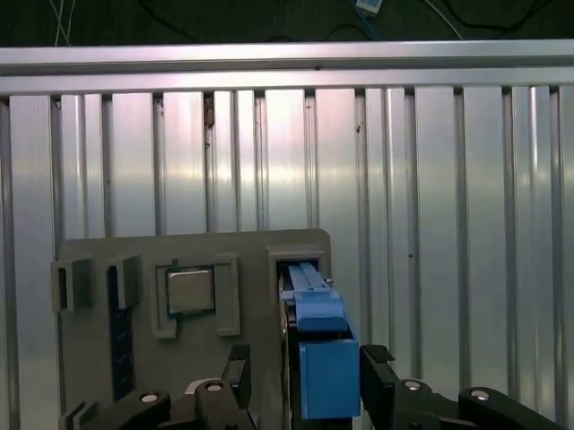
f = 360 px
<question>What is the distance between the square chip near column 189, row 288 and the blue-framed disk near column 321, row 358, measured point to point?
(a) 3 in (b) 6 in</question>
<answer>b</answer>
<question>I'd like the distance from the camera to the square chip near column 189, row 288.
(a) 10 in (b) 6 in (c) 3 in</question>
<answer>a</answer>
<question>Estimate how far from the lens the dark memory stick near column 113, row 331 is.
(a) 10 in (b) 5 in</question>
<answer>a</answer>
<question>Need the farther of the blue-framed disk near column 321, row 358 and point column 485, row 331 from the camera.
(a) the blue-framed disk near column 321, row 358 (b) point column 485, row 331</question>
<answer>b</answer>
